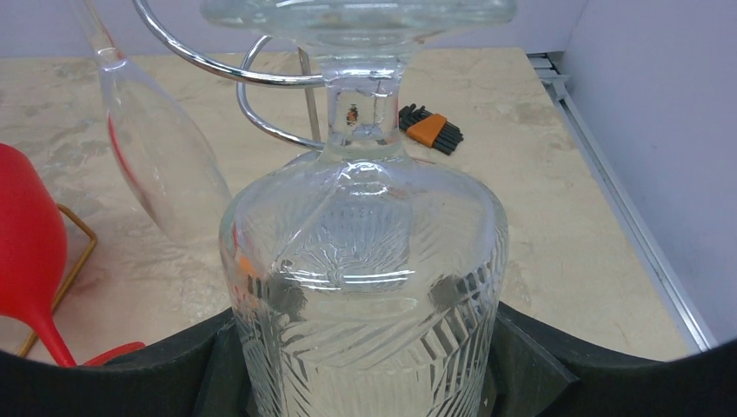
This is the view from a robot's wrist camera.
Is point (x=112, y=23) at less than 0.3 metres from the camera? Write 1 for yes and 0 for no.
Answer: 0
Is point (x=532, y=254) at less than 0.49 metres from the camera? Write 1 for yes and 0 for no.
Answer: 1
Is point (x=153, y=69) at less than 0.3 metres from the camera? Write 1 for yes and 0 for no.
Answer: 0
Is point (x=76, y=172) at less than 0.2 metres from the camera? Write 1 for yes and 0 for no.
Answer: 0
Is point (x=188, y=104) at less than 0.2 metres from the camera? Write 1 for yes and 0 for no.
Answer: 0
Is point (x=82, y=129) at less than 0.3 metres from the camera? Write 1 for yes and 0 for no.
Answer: 0
